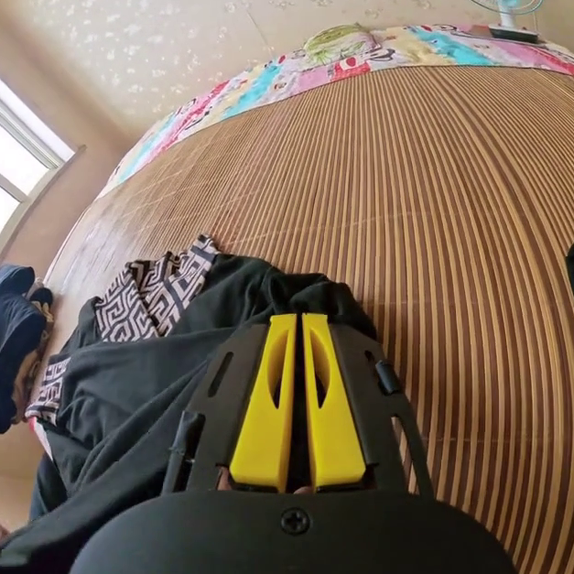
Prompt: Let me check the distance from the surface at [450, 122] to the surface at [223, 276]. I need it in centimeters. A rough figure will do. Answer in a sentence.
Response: The surface at [450, 122] and the surface at [223, 276] are 42 cm apart.

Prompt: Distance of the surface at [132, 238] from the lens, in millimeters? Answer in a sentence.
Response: Measured from the camera, the surface at [132, 238] is 553 mm away.

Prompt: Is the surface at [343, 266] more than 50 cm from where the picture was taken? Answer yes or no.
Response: no

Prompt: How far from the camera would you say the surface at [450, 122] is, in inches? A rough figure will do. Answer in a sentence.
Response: From the viewpoint of this photo, the surface at [450, 122] is 13 in away.

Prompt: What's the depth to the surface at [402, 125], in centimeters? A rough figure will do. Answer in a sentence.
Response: Measured from the camera, the surface at [402, 125] is 35 cm away.

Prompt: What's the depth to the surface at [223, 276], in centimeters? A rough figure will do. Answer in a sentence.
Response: The z-distance from the camera to the surface at [223, 276] is 30 cm.

